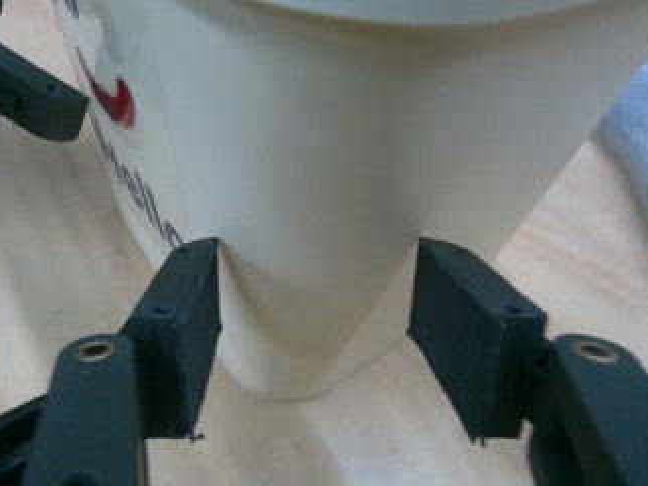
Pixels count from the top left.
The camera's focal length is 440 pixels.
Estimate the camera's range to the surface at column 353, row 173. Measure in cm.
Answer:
About 7.8 centimeters.
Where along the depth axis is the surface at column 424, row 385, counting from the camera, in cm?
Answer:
Its depth is about 16.8 centimeters.
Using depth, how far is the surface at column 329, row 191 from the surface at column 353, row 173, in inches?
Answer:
approx 0.2 inches
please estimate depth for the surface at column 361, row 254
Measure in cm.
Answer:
Roughly 9.3 centimeters.
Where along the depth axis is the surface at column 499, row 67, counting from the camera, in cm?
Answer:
The surface at column 499, row 67 sits about 7.7 centimeters away.
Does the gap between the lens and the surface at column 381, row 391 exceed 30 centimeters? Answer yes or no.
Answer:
No.
